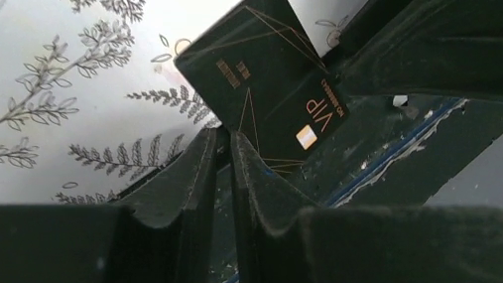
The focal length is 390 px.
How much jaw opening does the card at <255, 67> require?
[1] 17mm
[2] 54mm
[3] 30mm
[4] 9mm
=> 2
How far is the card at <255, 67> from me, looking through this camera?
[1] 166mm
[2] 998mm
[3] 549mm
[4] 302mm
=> 1
